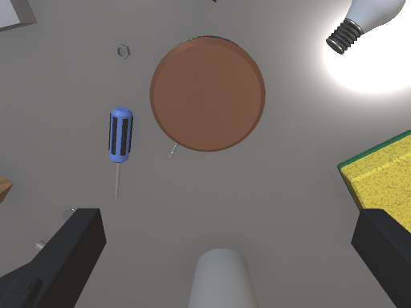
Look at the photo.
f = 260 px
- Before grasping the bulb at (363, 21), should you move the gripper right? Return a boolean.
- true
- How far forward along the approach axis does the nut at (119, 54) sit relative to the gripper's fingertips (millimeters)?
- The remaining forward travel before the fingers are even with the nut at (119, 54) is 132 mm.
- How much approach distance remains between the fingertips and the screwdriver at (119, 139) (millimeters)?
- In the pointing direction, the distance still to close between the jaws and the screwdriver at (119, 139) is 121 mm.
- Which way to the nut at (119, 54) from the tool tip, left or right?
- From the hand's current position, the nut at (119, 54) is to the left.
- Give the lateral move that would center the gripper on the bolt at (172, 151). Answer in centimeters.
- The sideways correction needed to align the end effector with the bolt at (172, 151) is 4.1 cm to the left.
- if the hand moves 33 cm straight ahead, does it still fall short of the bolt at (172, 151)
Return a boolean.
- false
